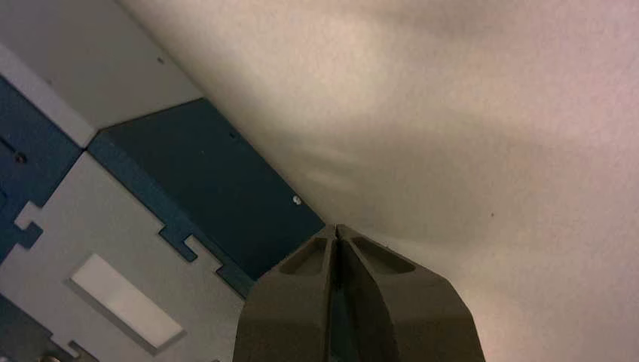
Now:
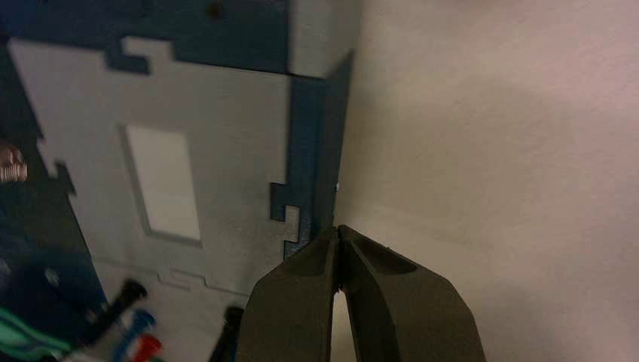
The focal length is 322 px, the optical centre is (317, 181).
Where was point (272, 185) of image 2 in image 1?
moved
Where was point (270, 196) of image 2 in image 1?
moved
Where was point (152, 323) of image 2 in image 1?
out of view
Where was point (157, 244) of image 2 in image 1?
out of view
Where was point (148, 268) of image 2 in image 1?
out of view
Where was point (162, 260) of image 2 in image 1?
out of view
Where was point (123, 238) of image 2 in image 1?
out of view
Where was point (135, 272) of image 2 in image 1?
out of view
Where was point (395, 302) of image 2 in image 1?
on the gripper
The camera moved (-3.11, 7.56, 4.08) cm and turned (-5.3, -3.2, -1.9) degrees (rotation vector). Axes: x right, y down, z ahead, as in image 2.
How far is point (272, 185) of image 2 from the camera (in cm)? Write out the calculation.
In image 1: it moved, so can't triangulate
Depth by eye ≈ 10.8 cm
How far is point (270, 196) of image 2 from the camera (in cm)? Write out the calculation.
In image 1: it moved, so can't triangulate
Depth by eye ≈ 11.1 cm
